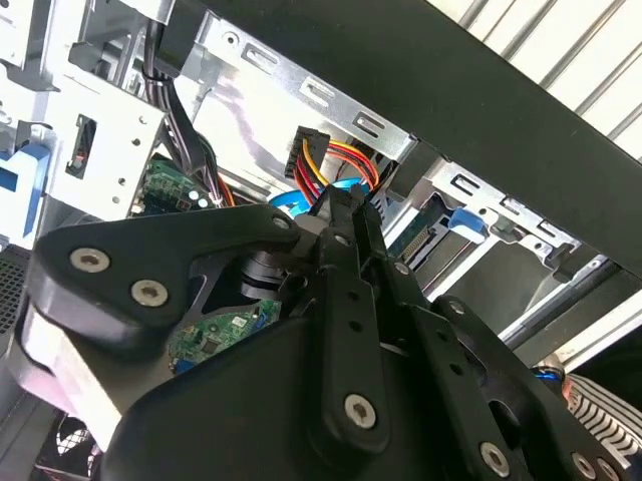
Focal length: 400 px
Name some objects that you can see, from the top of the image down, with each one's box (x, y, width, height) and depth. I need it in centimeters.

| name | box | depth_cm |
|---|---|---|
| black cable bundle | [142, 20, 92, 187] | 20.2 |
| green circuit board | [136, 158, 76, 57] | 33.0 |
| blue plastic latch | [448, 207, 40, 37] | 17.6 |
| green circuit board | [169, 301, 112, 68] | 43.6 |

